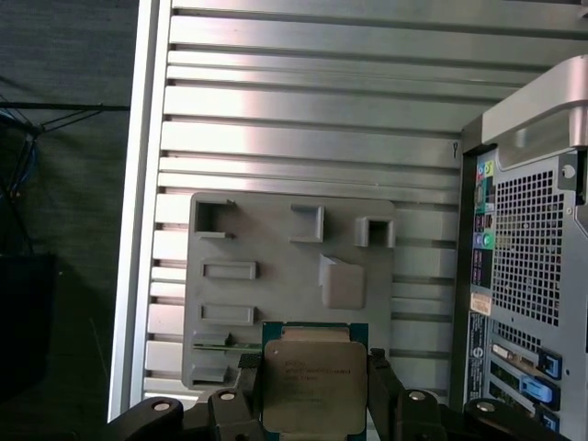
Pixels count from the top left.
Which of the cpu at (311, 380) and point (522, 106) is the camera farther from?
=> Point (522, 106) is the more distant one.
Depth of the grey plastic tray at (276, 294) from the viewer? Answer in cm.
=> 38.6 centimetres or so.
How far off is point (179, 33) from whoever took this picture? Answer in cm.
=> Somewhere near 40.4 centimetres.
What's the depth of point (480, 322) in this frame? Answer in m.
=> 0.372 metres from the camera.
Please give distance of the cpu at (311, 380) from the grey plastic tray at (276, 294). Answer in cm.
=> That's roughly 23.7 centimetres.
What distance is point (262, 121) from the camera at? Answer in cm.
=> 40.0 centimetres.
